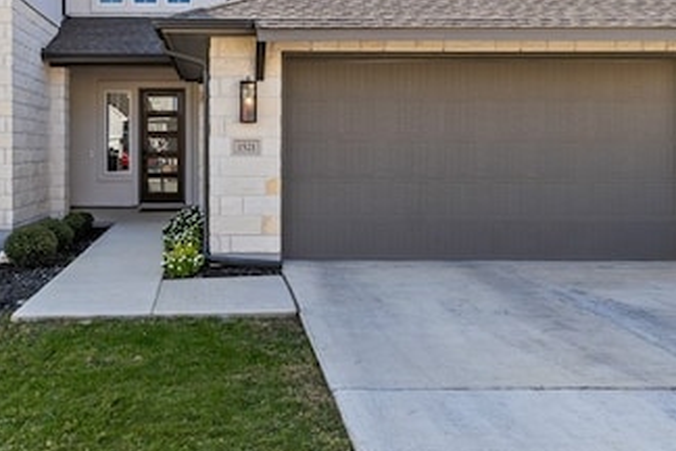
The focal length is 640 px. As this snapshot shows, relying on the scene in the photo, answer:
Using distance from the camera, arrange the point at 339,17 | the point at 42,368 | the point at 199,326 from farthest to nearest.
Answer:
the point at 339,17 → the point at 199,326 → the point at 42,368

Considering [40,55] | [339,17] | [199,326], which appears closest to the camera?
[199,326]

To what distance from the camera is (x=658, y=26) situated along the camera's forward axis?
733 centimetres

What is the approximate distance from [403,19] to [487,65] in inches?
57.6

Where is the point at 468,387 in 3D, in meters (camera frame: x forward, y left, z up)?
(4.39, -0.77, -0.98)

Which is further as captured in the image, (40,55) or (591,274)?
(40,55)

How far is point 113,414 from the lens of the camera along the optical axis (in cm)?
382

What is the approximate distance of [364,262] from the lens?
312 inches

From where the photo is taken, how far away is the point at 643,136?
838 centimetres

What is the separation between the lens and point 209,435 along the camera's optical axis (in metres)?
3.63

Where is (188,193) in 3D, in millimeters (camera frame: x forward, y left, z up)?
(12451, 2997, 641)

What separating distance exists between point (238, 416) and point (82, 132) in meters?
9.48

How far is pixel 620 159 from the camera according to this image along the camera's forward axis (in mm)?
8389

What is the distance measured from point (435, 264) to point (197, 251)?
9.23 feet

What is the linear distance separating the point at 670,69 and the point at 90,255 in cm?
750

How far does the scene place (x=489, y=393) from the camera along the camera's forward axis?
4.31m

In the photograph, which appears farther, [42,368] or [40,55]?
[40,55]

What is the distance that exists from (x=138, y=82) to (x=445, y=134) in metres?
6.66

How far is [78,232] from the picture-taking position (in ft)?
30.7

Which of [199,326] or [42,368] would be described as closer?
[42,368]

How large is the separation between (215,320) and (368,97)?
354cm

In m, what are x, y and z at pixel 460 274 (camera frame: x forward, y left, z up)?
(7.50, -1.27, -0.50)

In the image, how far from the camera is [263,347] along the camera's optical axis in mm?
4989
